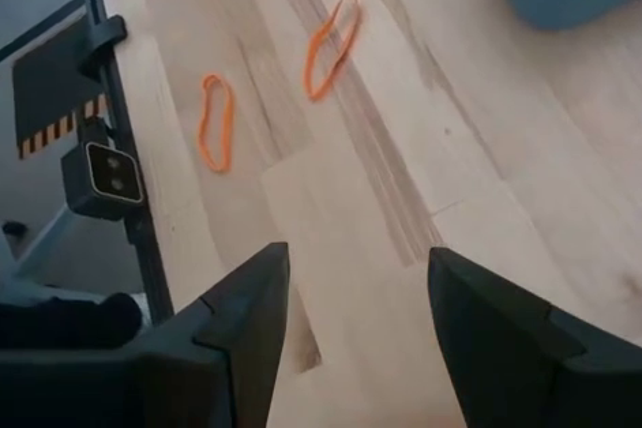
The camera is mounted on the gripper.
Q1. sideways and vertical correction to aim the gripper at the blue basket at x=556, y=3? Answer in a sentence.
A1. The offset is 0.113 m to the right and 0.064 m up.

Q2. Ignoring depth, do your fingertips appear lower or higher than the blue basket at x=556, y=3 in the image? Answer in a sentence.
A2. The fingertips are lower in the image.

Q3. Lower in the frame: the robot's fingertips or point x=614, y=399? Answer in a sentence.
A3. Point x=614, y=399 is lower in the frame.

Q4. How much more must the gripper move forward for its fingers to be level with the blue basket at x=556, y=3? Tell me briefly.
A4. 0.155 m forward.

